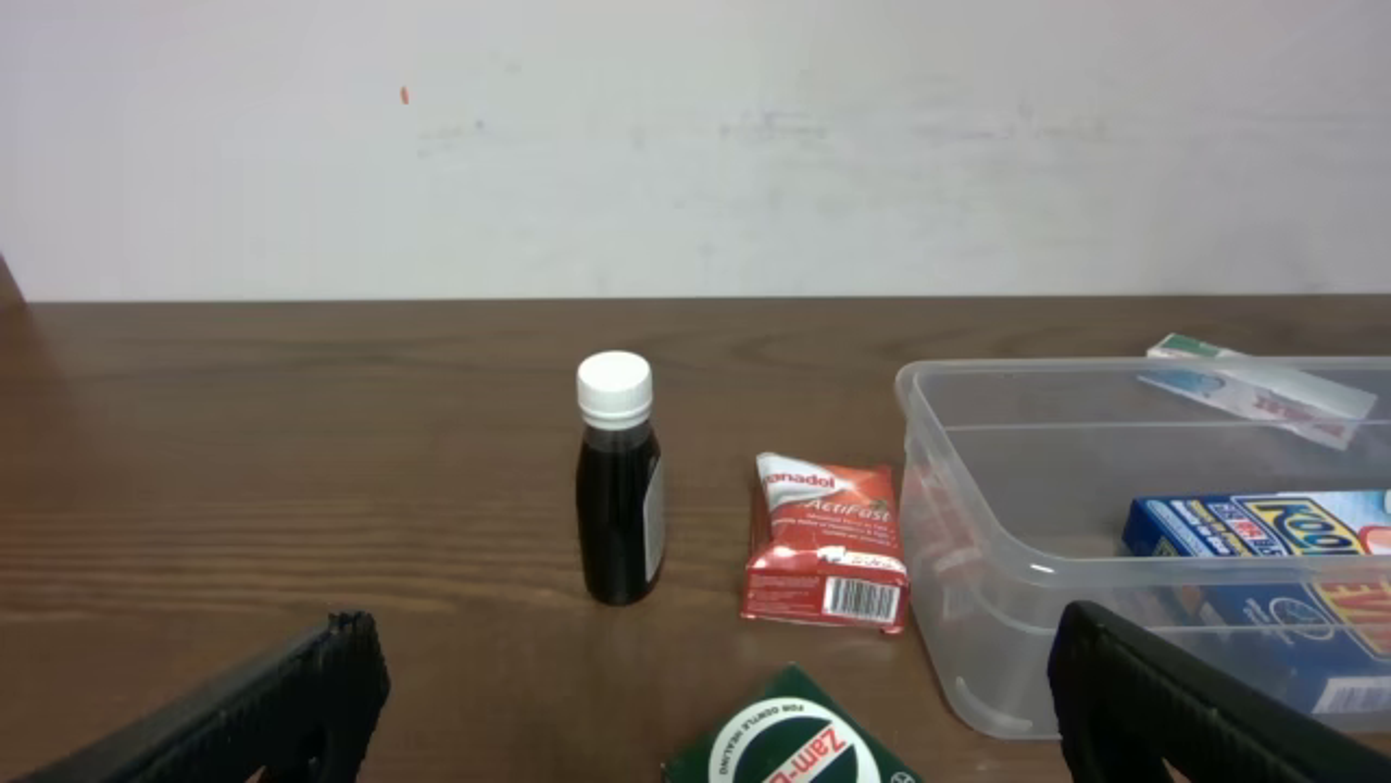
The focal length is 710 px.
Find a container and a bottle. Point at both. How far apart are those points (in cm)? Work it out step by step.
Container: at (1046, 438), depth ≈ 31.3 cm
Bottle: at (620, 455), depth ≈ 28.3 cm
Difference across the image ≈ 18.6 cm
Depth difference = 31.3 - 28.3 = 3.0 cm
Straight-line distance = √(difference across the image² + depth difference²) = √(18.6² + 3.0²) = 18.8 cm
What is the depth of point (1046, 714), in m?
0.250
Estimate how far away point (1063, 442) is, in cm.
31.4
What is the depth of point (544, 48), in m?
0.511
